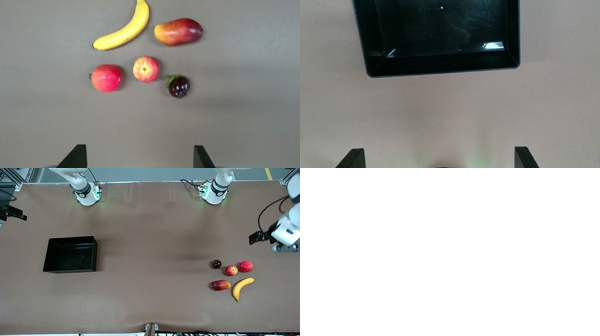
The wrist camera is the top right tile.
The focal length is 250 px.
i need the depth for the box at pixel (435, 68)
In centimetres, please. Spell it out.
Fifty-five centimetres.
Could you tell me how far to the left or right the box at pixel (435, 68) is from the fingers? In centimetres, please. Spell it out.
Three centimetres to the left.
